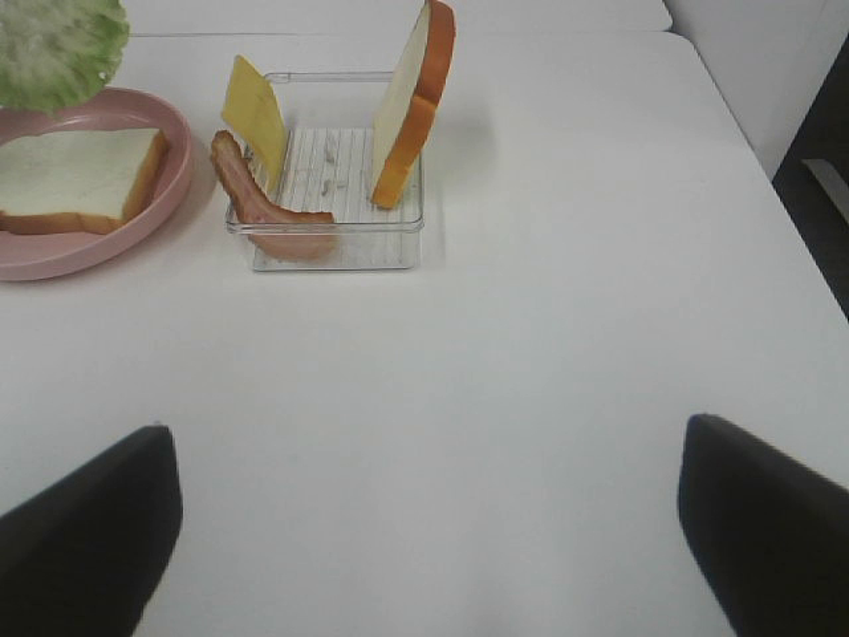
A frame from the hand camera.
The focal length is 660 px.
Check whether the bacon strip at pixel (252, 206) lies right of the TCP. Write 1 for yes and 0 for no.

0

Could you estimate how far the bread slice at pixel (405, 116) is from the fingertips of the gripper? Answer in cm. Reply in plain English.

Right now, the bread slice at pixel (405, 116) is 36.3 centimeters from the gripper tips.

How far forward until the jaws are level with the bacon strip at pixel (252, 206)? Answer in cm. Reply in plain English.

The forward distance from the fingertips along the gripper's axis to the bacon strip at pixel (252, 206) is 34.7 centimeters.

